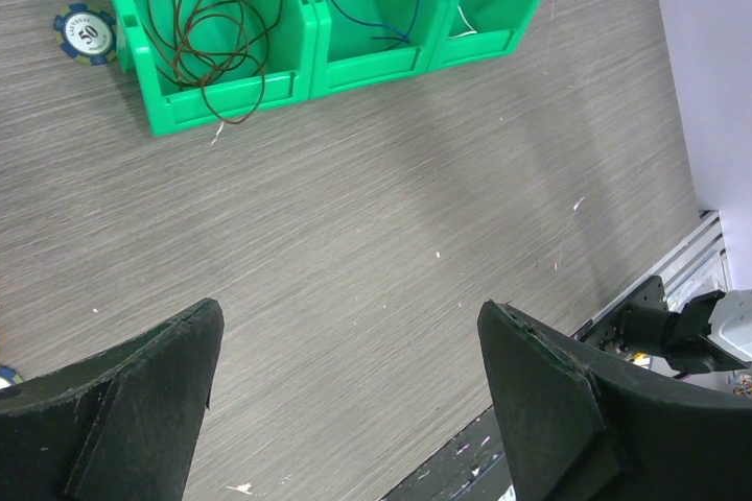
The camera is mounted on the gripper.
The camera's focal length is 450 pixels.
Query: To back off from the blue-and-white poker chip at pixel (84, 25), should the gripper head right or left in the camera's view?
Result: Right.
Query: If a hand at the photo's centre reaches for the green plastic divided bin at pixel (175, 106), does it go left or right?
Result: Left.
